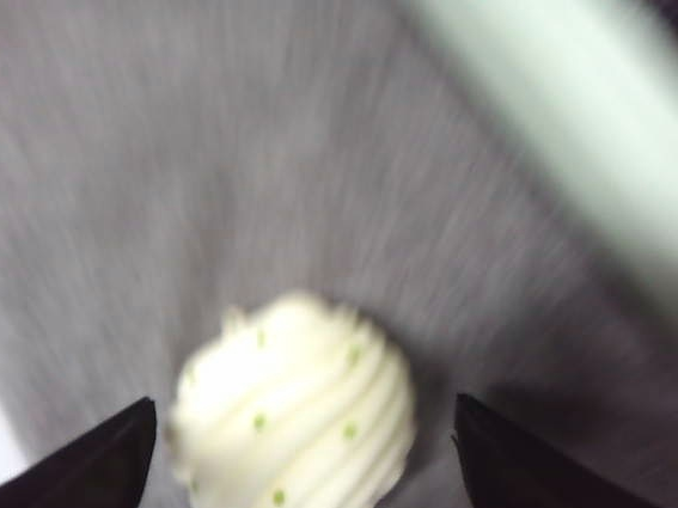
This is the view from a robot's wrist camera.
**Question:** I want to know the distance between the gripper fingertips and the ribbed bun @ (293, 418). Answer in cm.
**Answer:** 1.0cm

